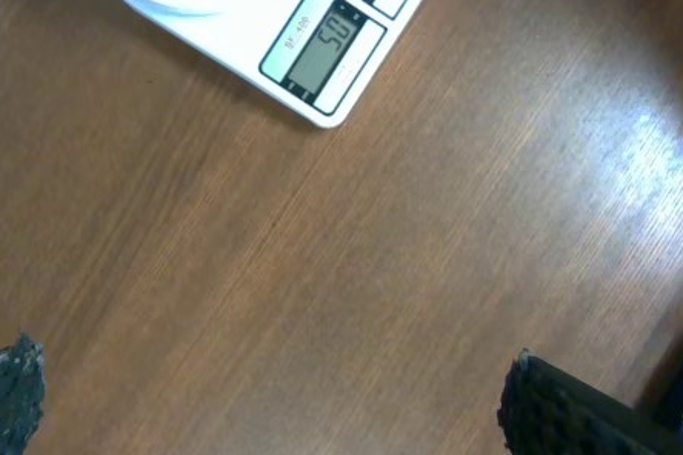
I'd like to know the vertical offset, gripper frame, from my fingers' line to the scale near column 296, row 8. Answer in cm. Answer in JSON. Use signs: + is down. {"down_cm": -4.4}
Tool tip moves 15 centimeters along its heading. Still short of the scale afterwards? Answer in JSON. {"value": true}
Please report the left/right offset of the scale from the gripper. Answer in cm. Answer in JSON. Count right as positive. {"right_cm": 1.0}
